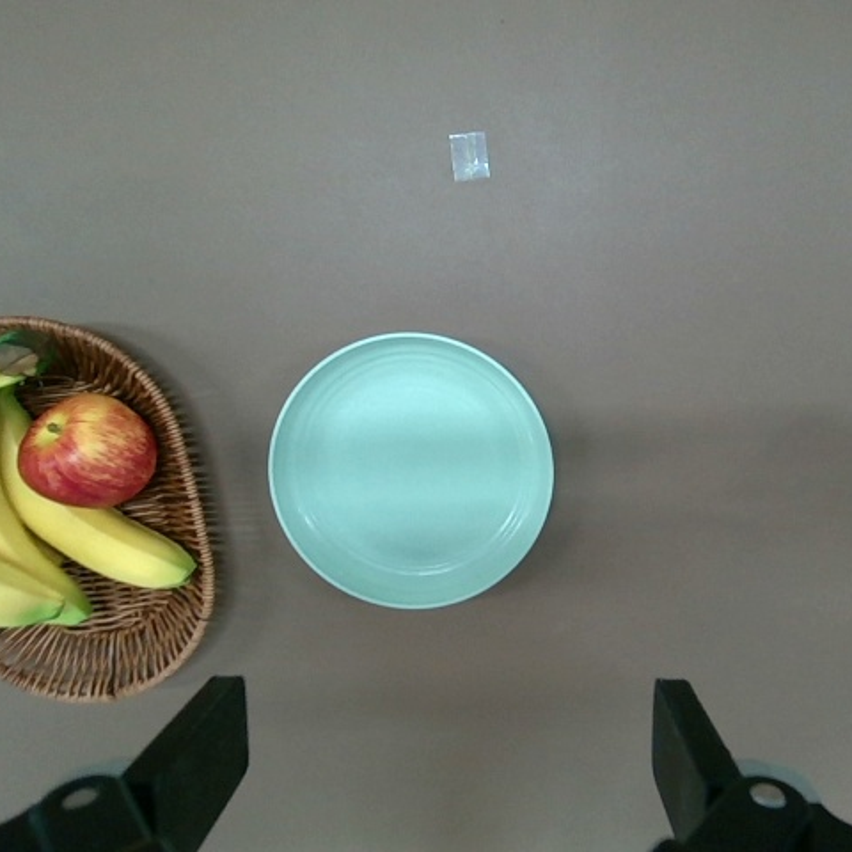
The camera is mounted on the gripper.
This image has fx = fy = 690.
[request] For alignment with the pale mint-green plate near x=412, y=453, how much vertical motion in the tool frame does the gripper need?
[reply] 1.9 cm up
[request] How far does the pale mint-green plate lie from the point of view of this shot?
A) 92.0 cm B) 26.8 cm C) 49.7 cm
[reply] C) 49.7 cm
[request] What left-right shift would put the TCP in line with the pale mint-green plate?
A) 5.0 cm left B) 5.0 cm right
[reply] A) 5.0 cm left
